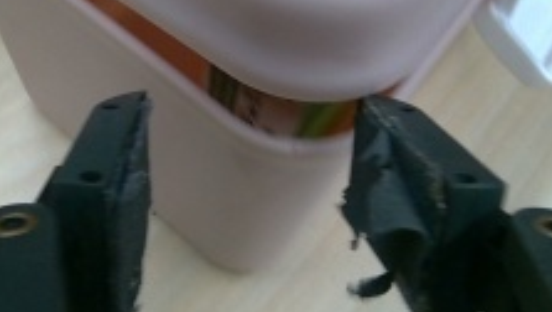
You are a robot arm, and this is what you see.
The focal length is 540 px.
Question: Assess if the point at (196, 70) is at a larger distance from the camera than the point at (300, 266).
Answer: no

Question: How far does the camera sit from the point at (478, 219) (inches)? Digits only.
Answer: 3.1

Question: Report the depth value at the point at (375, 45). Report lengths in inches. Digits only.
Answer: 4.6

Question: How far off is the point at (305, 251) from whoever took this picture (inches)? Digits only.
Answer: 9.5

